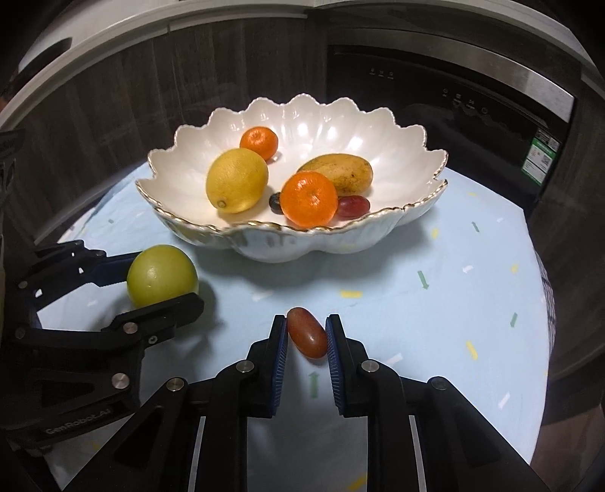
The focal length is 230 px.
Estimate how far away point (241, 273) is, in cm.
17.2
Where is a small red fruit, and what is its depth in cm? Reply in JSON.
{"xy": [307, 338], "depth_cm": 11.0}
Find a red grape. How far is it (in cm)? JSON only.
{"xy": [352, 206], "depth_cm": 18.8}
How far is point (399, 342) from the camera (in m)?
0.14
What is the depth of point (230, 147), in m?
0.27
